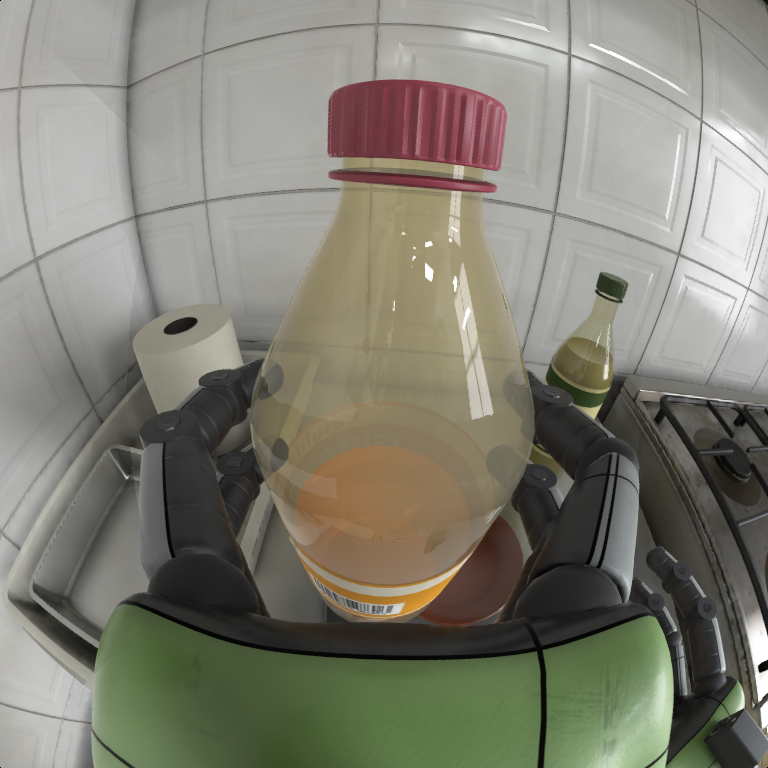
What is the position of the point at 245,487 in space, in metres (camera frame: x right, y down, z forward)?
(-0.052, 0.039, 0.111)

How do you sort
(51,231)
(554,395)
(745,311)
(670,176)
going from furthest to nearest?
1. (745,311)
2. (670,176)
3. (51,231)
4. (554,395)

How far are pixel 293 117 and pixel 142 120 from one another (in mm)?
268

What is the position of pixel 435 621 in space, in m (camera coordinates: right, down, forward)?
(0.044, 0.203, 0.226)

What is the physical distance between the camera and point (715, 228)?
29.3cm

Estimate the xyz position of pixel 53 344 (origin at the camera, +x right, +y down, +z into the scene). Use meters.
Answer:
(-0.440, -0.053, 0.273)

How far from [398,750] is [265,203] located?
0.49 m

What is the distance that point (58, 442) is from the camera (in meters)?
0.29

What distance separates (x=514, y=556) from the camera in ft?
0.92

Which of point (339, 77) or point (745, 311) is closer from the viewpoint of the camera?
point (339, 77)

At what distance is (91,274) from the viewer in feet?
1.06

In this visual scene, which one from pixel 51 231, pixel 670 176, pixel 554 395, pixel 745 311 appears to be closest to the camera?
pixel 554 395

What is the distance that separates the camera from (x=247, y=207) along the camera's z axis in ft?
1.26

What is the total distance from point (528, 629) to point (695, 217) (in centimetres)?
61.7

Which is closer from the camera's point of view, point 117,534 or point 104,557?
point 104,557

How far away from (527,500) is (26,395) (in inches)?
20.35

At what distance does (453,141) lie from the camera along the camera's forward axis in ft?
0.15

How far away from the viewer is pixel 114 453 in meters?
0.32

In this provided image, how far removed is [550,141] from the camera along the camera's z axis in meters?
0.29

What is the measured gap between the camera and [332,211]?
0.39 meters

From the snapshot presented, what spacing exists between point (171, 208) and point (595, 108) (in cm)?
62.6

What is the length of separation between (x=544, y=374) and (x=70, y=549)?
729 millimetres

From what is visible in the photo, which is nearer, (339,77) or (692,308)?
(339,77)
